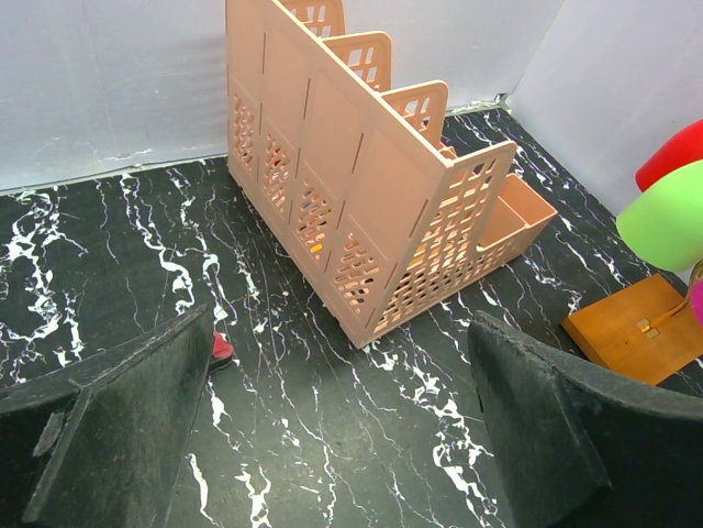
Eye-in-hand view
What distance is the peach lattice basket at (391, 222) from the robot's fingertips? 8 in
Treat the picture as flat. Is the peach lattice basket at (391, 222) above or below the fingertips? above
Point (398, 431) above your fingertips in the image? no
